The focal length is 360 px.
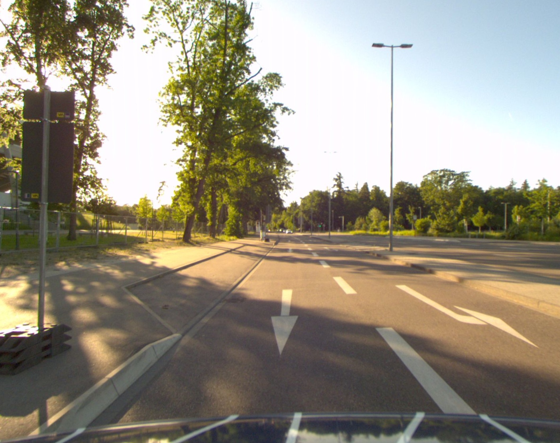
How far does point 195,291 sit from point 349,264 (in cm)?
811

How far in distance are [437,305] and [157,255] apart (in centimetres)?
1485

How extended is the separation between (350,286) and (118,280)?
21.8 ft

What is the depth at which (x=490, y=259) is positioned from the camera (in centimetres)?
1624

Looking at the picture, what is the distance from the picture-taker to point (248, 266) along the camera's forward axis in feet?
53.2

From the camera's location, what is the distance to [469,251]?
21.2 meters

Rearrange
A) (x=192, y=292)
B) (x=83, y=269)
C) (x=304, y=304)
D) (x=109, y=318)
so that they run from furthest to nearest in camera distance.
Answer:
(x=83, y=269), (x=192, y=292), (x=304, y=304), (x=109, y=318)

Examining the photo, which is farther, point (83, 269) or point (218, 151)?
point (218, 151)

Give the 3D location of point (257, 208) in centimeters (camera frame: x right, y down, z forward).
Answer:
(-412, -231, 6893)

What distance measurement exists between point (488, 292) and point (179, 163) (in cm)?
2894

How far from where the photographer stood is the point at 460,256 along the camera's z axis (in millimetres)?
18147

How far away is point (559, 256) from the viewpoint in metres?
16.5

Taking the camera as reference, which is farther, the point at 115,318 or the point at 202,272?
the point at 202,272

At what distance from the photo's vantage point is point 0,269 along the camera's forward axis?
39.4 ft

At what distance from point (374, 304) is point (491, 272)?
5.55m

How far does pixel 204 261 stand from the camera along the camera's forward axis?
17.0 m

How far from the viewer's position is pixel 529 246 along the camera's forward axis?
24265mm

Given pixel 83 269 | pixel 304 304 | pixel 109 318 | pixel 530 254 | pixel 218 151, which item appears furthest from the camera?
pixel 218 151

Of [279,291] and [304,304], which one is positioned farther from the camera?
[279,291]

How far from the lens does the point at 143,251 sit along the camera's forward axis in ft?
69.4

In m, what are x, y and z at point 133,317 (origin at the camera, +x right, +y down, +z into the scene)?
(-2.69, 1.78, 6.80)

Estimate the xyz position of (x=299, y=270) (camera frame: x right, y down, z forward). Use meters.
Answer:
(0.84, 1.96, 14.46)

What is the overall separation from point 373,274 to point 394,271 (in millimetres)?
1219
